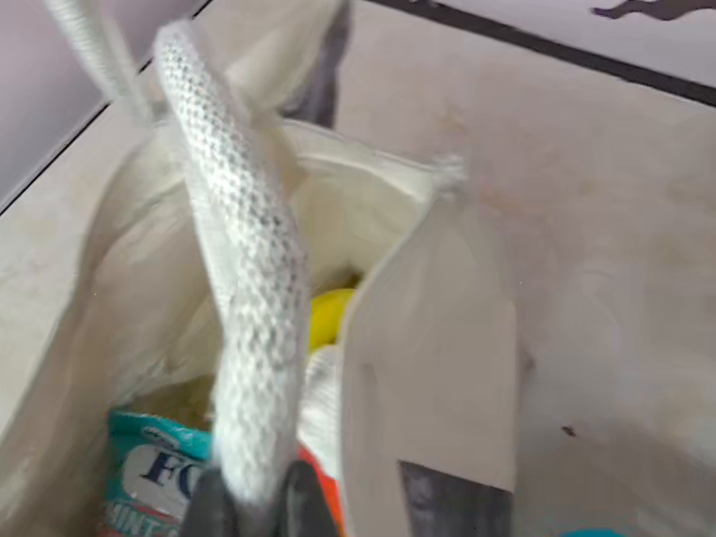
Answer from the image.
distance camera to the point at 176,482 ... 13.5 in
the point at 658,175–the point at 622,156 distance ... 1.1 in
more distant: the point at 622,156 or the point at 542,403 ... The point at 622,156
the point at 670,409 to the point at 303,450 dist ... 13.0 in
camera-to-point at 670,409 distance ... 18.3 in
